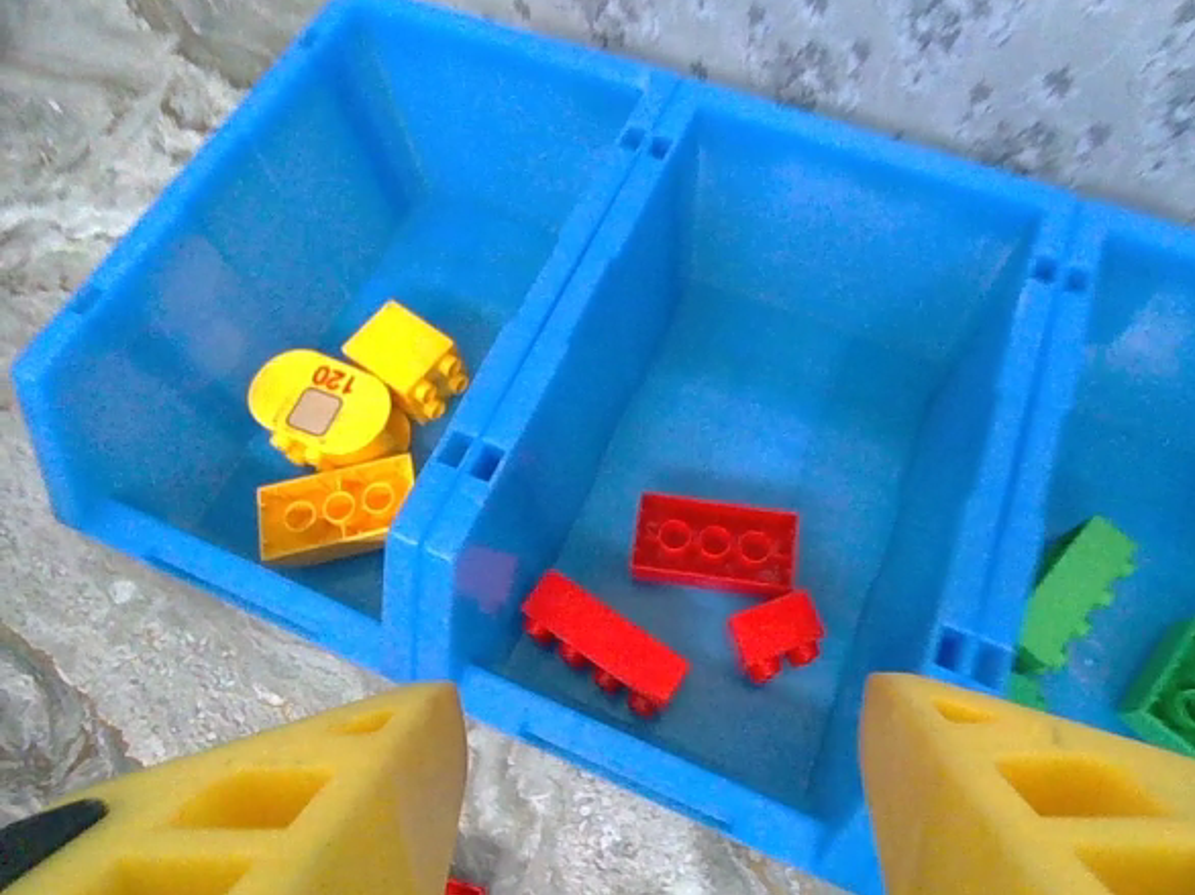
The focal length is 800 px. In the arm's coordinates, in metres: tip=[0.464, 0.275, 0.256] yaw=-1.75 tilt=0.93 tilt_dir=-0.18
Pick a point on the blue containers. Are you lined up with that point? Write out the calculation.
Blue containers: at (553, 394)
Where the gripper would land if lowered vertically: (665, 792)
Offset right in the image ≈ -0.034 m
Offset up in the image ≈ 0.117 m
Image right, in the arm's axes = (cos(yaw), sin(yaw)) = (cos(-1.75), sin(-1.75)) = (-0.178, -0.984)
Image up, in the arm's axes = (-sin(yaw), cos(yaw)) = (0.984, -0.178)
Move = offset right × image right + offset up × image up = -0.034 × (-0.178, -0.984) + 0.117 × (0.984, -0.178) = (0.121, 0.013) m
Target = tip + move = (0.464, 0.275) + (0.121, 0.013) = (0.585, 0.288) m
Distance to move = √(0.121² + 0.013²) = 0.122 m
Lined up (within 0.02 m)? 0.122 ≥ 0.02, so no
